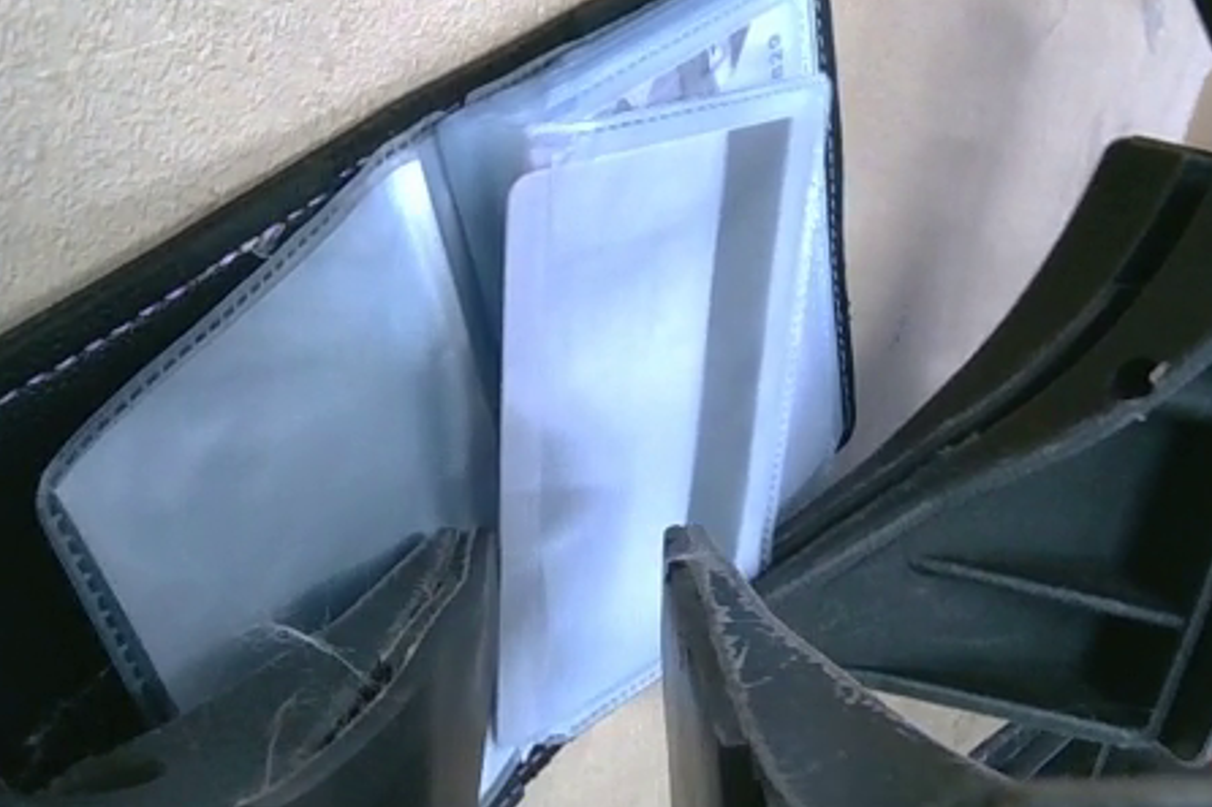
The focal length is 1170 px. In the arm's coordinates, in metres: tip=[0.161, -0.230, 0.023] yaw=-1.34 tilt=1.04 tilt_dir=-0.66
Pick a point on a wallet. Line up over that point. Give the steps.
Wallet: pixel (493, 330)
Where the gripper would land: (535, 540)
Error right in the picture ≈ -0.004 m
Error up in the picture ≈ 0.028 m
Picture right, in the arm's axes = (cos(yaw), sin(yaw)) = (cos(-1.34), sin(-1.34)) = (0.229, -0.973)
Picture up, in the arm's axes = (-sin(yaw), cos(yaw)) = (0.973, 0.229)
Move = error right * picture right + error up * picture up = -0.004 * (0.229, -0.973) + 0.028 * (0.973, 0.229) = (0.026, 0.010) m
Target = tip + move = (0.161, -0.230) + (0.026, 0.010) = (0.187, -0.220) m
Length of the move = sqrt(0.026^2 + 0.010^2) = 0.028 m
Lined up already (within 0.02 m)? 0.028 >= 0.02, so no
